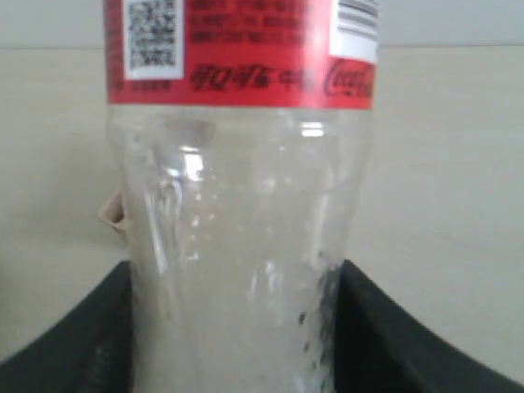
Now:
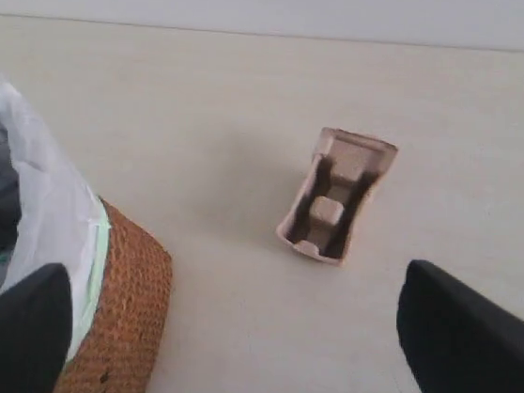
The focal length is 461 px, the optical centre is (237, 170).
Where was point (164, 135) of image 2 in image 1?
out of view
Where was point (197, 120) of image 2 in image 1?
[32, 130]
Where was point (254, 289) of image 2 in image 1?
[84, 284]
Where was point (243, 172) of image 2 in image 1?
[78, 173]
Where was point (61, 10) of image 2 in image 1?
out of view
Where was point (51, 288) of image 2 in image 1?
on the gripper
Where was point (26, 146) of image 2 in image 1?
out of view
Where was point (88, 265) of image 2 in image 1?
out of view
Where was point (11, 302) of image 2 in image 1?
on the gripper
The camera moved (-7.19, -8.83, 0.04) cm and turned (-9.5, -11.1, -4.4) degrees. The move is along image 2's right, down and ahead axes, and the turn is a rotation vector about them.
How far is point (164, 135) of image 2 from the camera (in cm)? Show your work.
Same point in image 1: out of view, so can't triangulate
Estimated depth ≈ 53.9 cm
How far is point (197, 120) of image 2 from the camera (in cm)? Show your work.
Same point in image 1: (32, 130)
Lens distortion: small
Corrected for the turn = (32, 130) rotated by (9.5, 11.1, 4.4) degrees = (134, 44)
Shift in y = 44 - 120 = -76 px
Pixels from centre = 44 - 170 = -126 px
Depth = (focal length × move down - pixels from centre × move ahead) / shift = (461 × (-8.83) - (-126) × 0.04) / (-76) = (-4070.63 - (-5.04)) / (-76) = -4065.59 / (-76) = 53.5 cm
